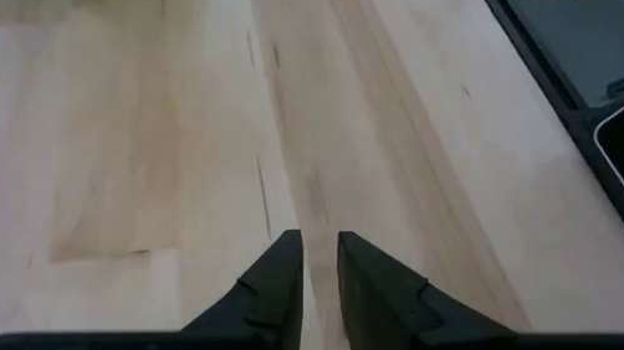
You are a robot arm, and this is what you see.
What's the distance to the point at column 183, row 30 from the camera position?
0.197 m
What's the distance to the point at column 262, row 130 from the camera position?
0.175 m
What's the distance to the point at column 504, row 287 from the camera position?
0.158 m
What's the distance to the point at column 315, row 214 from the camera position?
0.159 m
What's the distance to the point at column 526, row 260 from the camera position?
0.165 m
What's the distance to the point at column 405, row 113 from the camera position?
0.194 m
